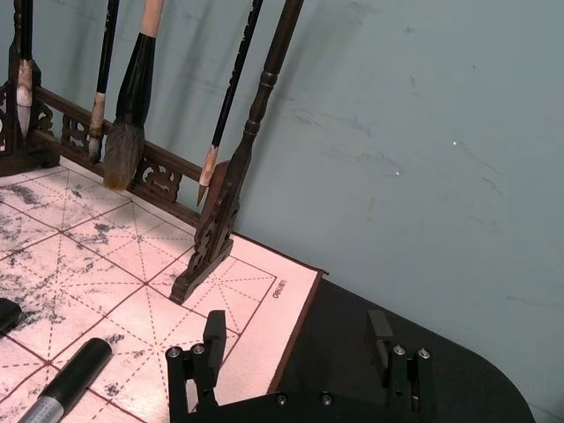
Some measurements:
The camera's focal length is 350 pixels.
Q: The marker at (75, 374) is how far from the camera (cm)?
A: 21.5 centimeters
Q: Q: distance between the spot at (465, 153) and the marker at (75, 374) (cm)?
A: 38.3 centimeters
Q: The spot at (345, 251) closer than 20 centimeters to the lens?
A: no
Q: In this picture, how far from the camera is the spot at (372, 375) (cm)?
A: 31.3 centimeters
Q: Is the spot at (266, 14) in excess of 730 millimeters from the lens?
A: no
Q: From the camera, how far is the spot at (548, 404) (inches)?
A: 16.5 inches
